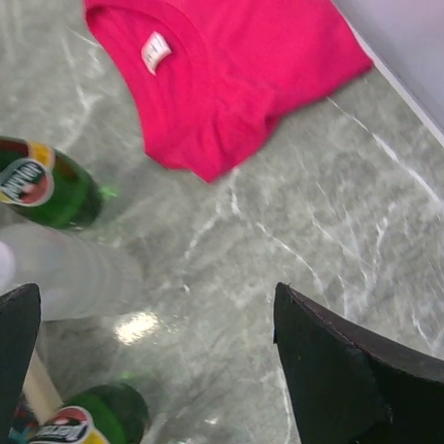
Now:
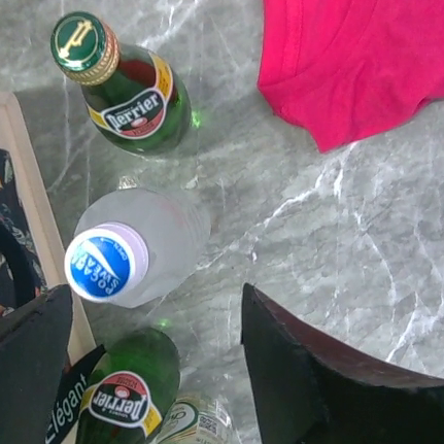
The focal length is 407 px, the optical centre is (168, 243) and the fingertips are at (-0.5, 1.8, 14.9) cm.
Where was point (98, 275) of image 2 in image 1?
out of view
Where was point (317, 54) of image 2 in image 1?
[180, 114]
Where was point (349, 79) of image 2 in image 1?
[208, 123]
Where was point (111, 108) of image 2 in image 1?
out of view
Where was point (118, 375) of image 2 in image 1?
[63, 410]
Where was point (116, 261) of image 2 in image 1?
out of view
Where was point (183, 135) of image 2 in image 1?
[100, 207]
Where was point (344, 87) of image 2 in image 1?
[207, 129]
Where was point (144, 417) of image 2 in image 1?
[83, 439]
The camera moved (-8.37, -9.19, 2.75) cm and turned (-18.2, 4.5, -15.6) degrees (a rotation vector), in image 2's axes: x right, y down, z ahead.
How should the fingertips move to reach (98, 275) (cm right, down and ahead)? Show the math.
Match in image 1: out of view, so can't triangulate
Depth by eye ≈ 15.8 cm
Right of the camera = (x − centre x) × depth / focal length = (98 − 168) × 15.8 / 407 = -2.7 cm
Down from the camera = (y − centre y) × depth / focal length = (275 − 243) × 15.8 / 407 = 1.2 cm
From the fingertips = (right, down, depth) − fingertips = (-2.7, 1.2, 15.8) − (-0.5, 1.8, 14.9) = (-2.2, -0.6, 0.9) cm
Is that point where the fingertips would close? maybe
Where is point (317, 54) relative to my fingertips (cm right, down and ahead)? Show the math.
Match in image 1: (180, 114)
Lens distortion: small
Corrected for the turn = (180, 114) rotated by (18.2, -4.5, 15.6) degrees = (207, -43)
Shift in x = 207 − 317 = -110 px
Pixels from centre = 207 − 168 = 39 px
Depth = (focal length × move right − pixels from centre × move ahead) / shift = (407 × (-8.37) − 39 × 2.75) / (-110) = (-3406.59 − 107.25) / (-110) = -3513.84 / (-110) = 31.9 cm
Right of the camera ≈ 11.9 cm
Down from the camera ≈ -15.1 cm
From the fingertips = (right, down, depth) − fingertips = (11.9, -15.1, 31.9) − (-0.5, 1.8, 14.9) = (12.4, -16.9, 17.0) cm
Is that point where the fingertips would close? no
